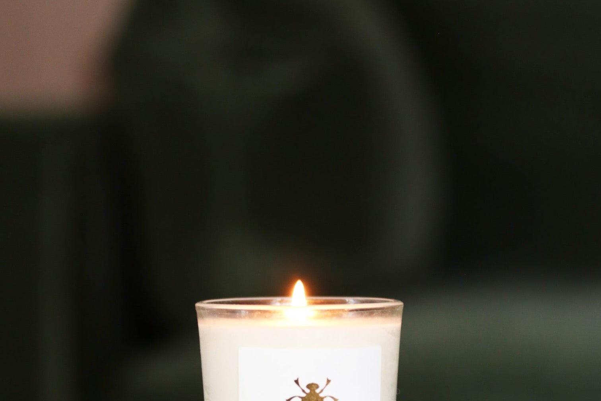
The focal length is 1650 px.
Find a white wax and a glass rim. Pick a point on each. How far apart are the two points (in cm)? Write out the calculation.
White wax: pixel (287, 337), depth ≈ 62.4 cm
Glass rim: pixel (287, 305), depth ≈ 63.4 cm
Gap in the image plane ≈ 1.3 cm
Depth gap = 63.4 − 62.4 = 1.0 cm
Straight-line distance = √(gap in the image plane² + depth gap²) = √(1.3² + 1.0²) = 1.6 cm
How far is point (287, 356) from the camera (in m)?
0.624
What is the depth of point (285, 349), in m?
0.624
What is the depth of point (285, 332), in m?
0.623
